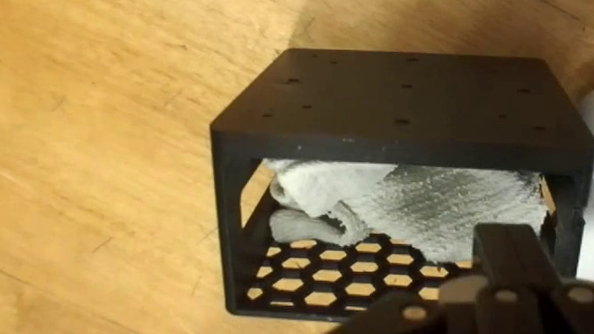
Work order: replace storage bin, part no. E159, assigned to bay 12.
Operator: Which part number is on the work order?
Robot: The part number on the work order is E159.
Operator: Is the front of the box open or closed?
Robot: Open.
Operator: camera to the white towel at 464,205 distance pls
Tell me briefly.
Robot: The depth at the white towel at 464,205 is 26.7cm.
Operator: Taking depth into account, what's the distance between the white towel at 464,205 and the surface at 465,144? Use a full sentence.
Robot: A straight line from the white towel at 464,205 to the surface at 465,144 would be 5.7cm long.
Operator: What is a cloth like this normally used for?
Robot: It is normally used for wiping or drying things.
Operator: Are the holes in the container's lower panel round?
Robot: No, they're hexagonal.
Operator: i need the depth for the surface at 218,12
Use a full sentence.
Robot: From where the picture was taken, the surface at 218,12 is about 35.7cm away.
